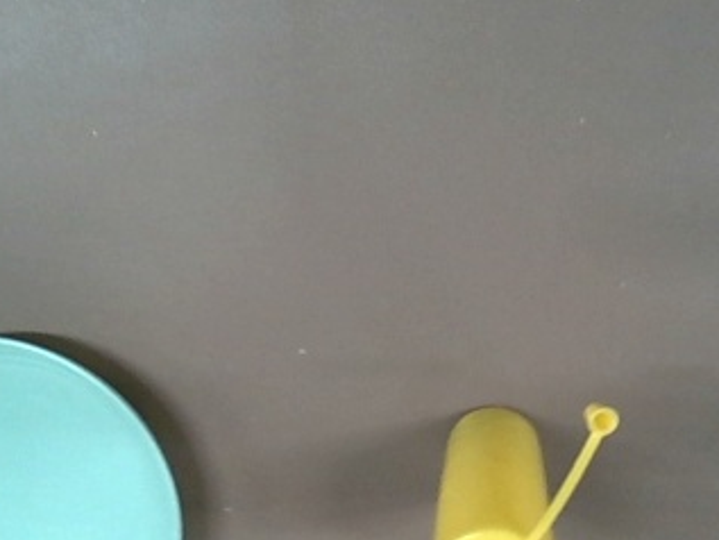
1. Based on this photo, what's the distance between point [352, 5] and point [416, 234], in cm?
about 11.0 cm
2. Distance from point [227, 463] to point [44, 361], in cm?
about 11.0 cm
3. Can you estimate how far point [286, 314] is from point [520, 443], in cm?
about 13.5 cm
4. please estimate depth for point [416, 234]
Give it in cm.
about 43.6 cm
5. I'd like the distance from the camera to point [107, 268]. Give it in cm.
about 46.2 cm
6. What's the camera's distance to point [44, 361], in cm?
about 45.8 cm
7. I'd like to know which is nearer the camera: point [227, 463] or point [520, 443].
point [520, 443]
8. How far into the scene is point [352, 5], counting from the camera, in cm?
about 42.0 cm
